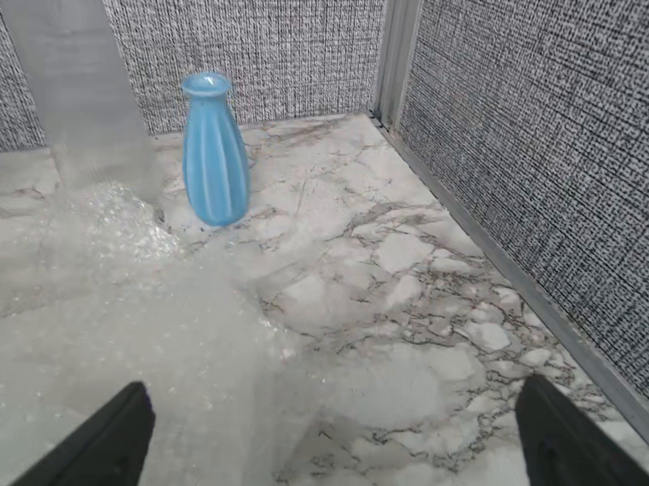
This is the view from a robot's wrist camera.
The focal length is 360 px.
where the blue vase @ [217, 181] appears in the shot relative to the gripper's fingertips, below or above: Above
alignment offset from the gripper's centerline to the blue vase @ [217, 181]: 95 millimeters left / 37 millimeters down
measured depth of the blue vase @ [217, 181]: 315 millimeters
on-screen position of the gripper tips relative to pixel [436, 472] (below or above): Above
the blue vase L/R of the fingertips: Left
